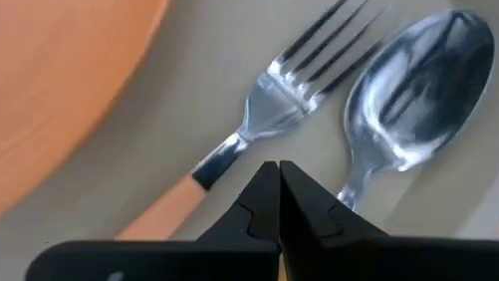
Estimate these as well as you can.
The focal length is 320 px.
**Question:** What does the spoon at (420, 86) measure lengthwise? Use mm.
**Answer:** Approximately 71 millimeters.

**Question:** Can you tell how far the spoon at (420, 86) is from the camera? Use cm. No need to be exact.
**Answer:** Approximately 12 centimeters.

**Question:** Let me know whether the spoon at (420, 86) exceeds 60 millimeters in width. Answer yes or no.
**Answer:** No.

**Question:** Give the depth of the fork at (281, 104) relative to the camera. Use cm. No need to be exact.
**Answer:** Approximately 12 centimeters.

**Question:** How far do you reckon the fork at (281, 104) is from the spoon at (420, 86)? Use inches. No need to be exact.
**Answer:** Approximately 2 inches.

